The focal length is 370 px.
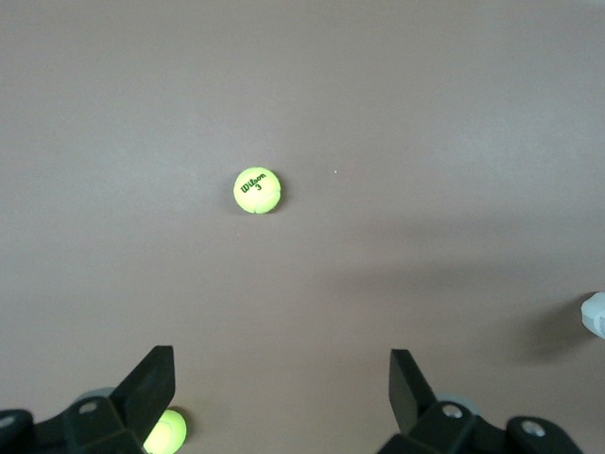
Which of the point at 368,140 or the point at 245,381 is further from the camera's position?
the point at 245,381

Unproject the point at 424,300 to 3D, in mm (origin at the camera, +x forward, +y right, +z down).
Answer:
(598, 195, 113)

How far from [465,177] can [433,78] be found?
6.37 inches

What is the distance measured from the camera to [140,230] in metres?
0.589

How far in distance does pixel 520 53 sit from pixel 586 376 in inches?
21.24

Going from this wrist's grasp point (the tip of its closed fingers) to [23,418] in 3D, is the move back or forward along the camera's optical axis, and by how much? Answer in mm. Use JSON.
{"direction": "back", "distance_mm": 61}

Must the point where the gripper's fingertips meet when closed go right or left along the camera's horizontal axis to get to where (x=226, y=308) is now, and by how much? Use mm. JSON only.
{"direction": "left", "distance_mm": 119}

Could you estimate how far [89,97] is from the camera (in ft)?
1.863

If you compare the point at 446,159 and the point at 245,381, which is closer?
the point at 446,159

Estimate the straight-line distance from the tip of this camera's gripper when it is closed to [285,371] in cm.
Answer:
48.0

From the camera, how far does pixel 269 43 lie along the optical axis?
558 mm

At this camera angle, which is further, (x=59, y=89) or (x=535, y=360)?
(x=535, y=360)

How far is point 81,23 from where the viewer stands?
55.6 cm

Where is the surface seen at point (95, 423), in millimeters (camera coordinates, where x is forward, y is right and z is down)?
(102, -59, 54)

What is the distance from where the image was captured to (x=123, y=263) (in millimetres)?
594

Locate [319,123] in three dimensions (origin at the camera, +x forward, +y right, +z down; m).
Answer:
(0.570, 0.021, -0.167)

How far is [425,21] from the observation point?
55.3cm

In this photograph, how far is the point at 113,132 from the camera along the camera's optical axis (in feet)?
1.881

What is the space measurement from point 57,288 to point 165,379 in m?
0.575

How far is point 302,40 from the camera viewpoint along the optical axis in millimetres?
557

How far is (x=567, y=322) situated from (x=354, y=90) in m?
0.516

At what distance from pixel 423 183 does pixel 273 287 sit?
0.291 metres

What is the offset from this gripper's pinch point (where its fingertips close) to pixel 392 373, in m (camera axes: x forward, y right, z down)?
(-0.012, 0.047, -0.003)

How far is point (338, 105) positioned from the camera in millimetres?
567

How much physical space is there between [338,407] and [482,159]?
0.469m
